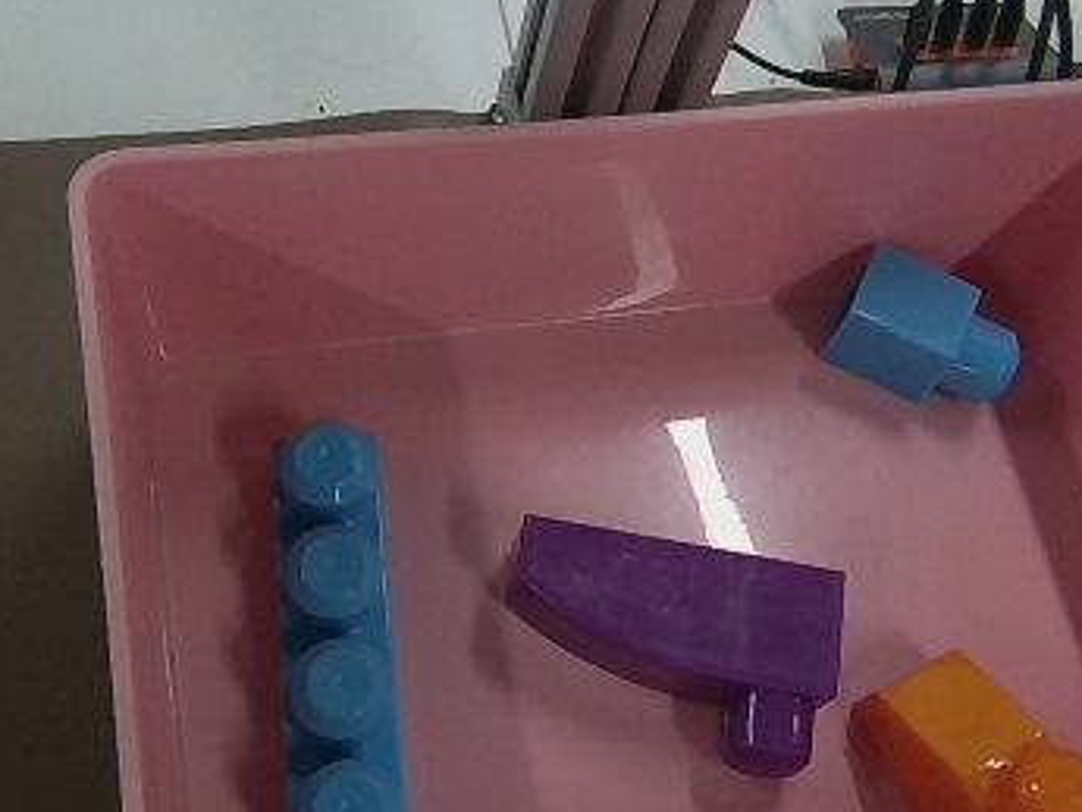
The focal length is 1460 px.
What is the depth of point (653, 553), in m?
0.419
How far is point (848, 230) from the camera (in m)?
0.475
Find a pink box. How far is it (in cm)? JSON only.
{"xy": [575, 321], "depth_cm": 48.7}
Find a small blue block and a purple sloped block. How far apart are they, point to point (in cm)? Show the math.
Small blue block: pixel (337, 659), depth ≈ 38.5 cm
Purple sloped block: pixel (700, 622), depth ≈ 41.3 cm
Difference across the image ≈ 9.9 cm
Depth difference = 41.3 - 38.5 = 2.8 cm
Straight-line distance = √(difference across the image² + depth difference²) = √(9.9² + 2.8²) = 10.3 cm
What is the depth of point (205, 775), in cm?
40.5
